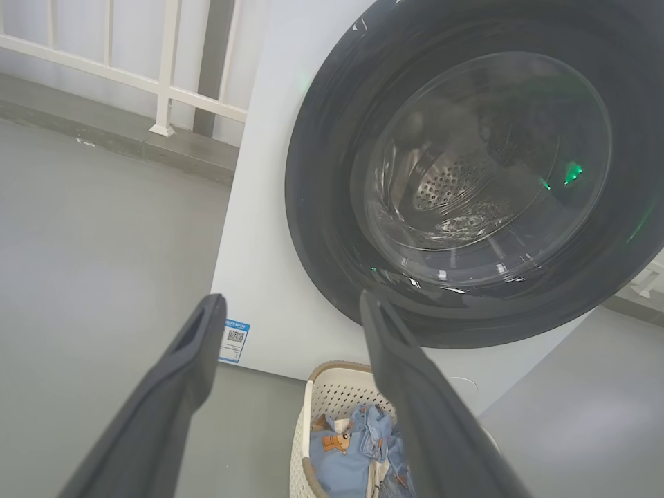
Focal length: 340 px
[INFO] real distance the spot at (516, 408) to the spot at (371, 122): 77.9 cm.
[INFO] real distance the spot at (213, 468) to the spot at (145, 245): 53.7 cm.
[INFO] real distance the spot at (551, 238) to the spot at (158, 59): 114.9 cm.
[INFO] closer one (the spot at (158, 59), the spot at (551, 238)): The spot at (551, 238).
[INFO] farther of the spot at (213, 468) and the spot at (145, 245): The spot at (145, 245).
